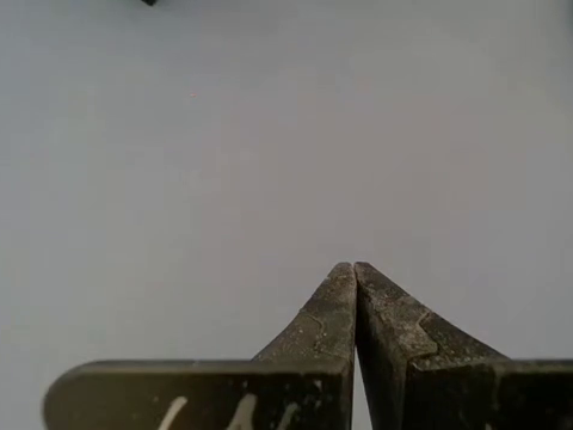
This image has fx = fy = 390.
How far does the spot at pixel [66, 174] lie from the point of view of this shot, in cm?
23 cm
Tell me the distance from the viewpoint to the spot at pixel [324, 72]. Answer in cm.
29 cm
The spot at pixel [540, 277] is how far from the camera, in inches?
11 in
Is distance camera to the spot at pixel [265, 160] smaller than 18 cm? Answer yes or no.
No
